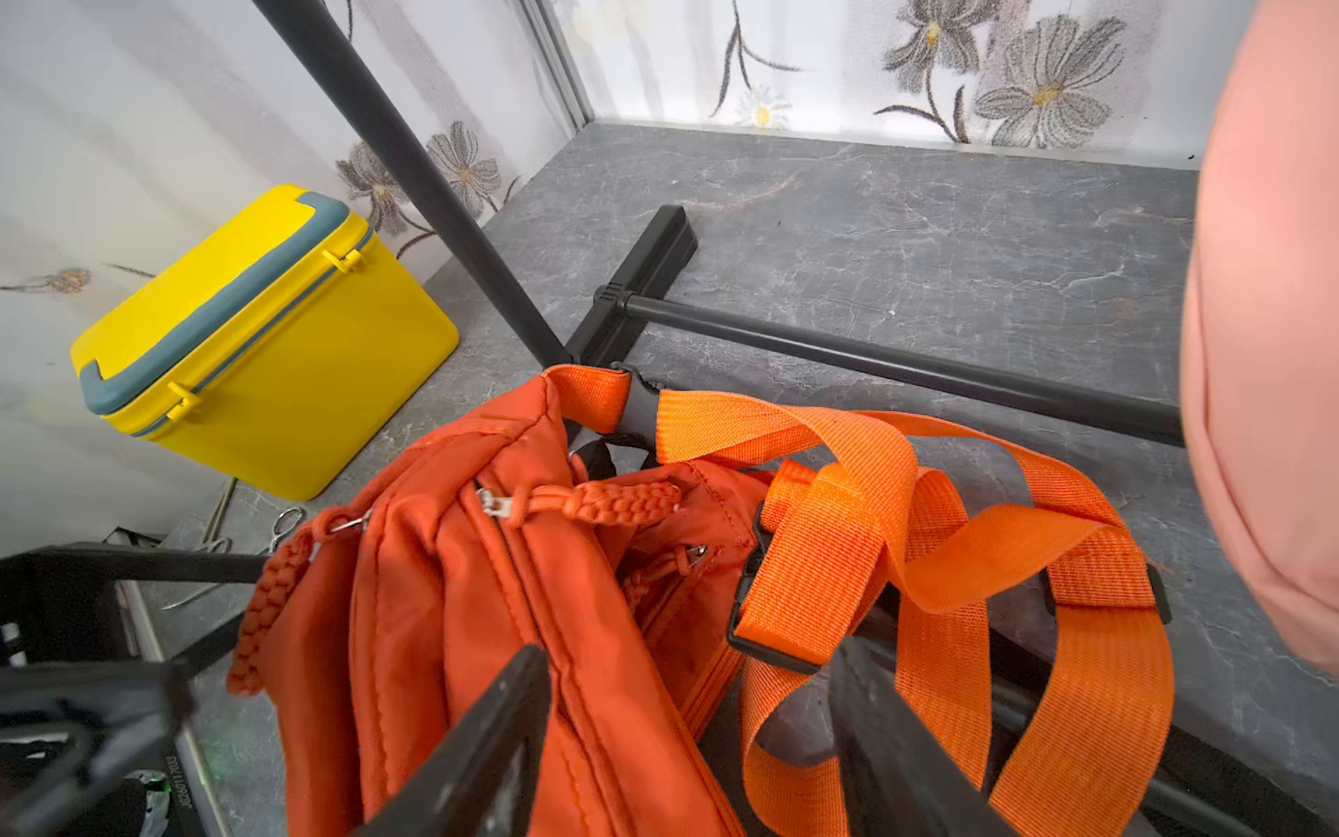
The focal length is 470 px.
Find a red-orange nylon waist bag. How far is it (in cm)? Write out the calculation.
Position in the image: (485, 553)
Endpoints: (252, 601), (1155, 601)
Size in the image = 1155 − 252 = 903 px
True size ≈ 35.4 cm
Distance = focal length × true size ÷ size in the image = 470 × 35.4 ÷ 903 = 18.4 cm
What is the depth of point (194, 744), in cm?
33.6
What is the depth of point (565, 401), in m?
0.234
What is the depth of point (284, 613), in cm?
16.6
